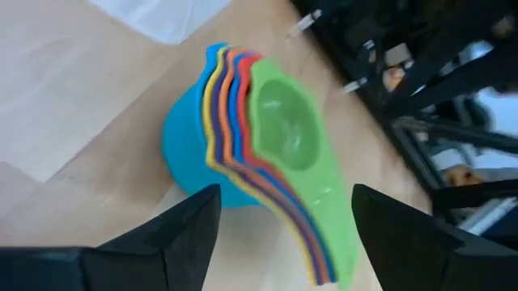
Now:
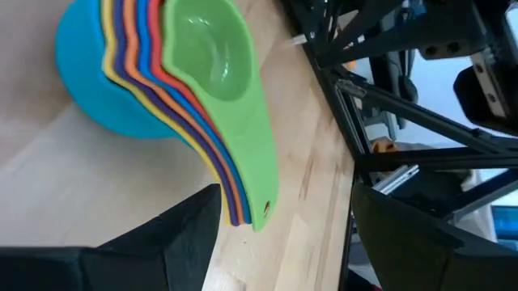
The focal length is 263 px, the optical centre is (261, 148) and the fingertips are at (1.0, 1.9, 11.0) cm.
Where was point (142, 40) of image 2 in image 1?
[234, 132]
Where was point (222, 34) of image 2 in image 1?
[292, 112]
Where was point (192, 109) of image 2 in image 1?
[277, 184]
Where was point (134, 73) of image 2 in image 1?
[231, 161]
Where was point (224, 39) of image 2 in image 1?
[294, 116]
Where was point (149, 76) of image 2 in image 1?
[242, 162]
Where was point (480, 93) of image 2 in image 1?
out of view
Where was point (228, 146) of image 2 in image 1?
[308, 209]
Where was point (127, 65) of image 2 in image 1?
[225, 155]
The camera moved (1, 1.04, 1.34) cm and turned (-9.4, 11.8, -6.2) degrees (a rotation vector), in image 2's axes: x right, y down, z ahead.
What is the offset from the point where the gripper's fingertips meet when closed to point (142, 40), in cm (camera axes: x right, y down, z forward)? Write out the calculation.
Same point in image 1: (234, 132)
Lens distortion: small
Without the rotation = (234, 132) rotated by (9.4, -11.8, 6.2) degrees = (180, 80)
Shift in y = 80 − 40 = 40 px
Pixels from centre = 80 − 148 = -68 px
Depth = (focal length × move down − pixels from centre × move ahead) / shift = (263 × 1.04 − (-68) × 1.34) / 40 = (273.52 − (-91.12)) / 40 = 364.64 / 40 = 9.1 cm
Right of the camera = (x − centre x) × depth / focal length = (142 − 261) × 9.1 / 263 = -4.1 cm
Down from the camera = (y − centre y) × depth / focal length = (40 − 148) × 9.1 / 263 = -3.7 cm
Offset = (right, down, depth) − fingertips = (-4.1, -3.7, 9.1) − (1.0, 1.9, 11.0) = (-5.1, -5.6, -1.9) cm
Would closing now pinch that exact spot? no
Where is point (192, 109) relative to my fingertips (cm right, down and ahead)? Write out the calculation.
Same point in image 1: (277, 184)
Lens distortion: small
Without the rotation = (277, 184) rotated by (9.4, -11.8, 6.2) degrees = (221, 139)
Shift in y = 139 − 109 = 30 px
Pixels from centre = 139 − 148 = -9 px
Depth = (focal length × move down − pixels from centre × move ahead) / shift = (263 × 1.04 − (-9) × 1.34) / 30 = (273.52 − (-12.06)) / 30 = 285.58 / 30 = 9.5 cm
Right of the camera = (x − centre x) × depth / focal length = (192 − 261) × 9.5 / 263 = -2.5 cm
Down from the camera = (y − centre y) × depth / focal length = (109 − 148) × 9.5 / 263 = -1.4 cm
Offset = (right, down, depth) − fingertips = (-2.5, -1.4, 9.5) − (1.0, 1.9, 11.0) = (-3.5, -3.3, -1.5) cm
Would closing now pinch that exact spot? no
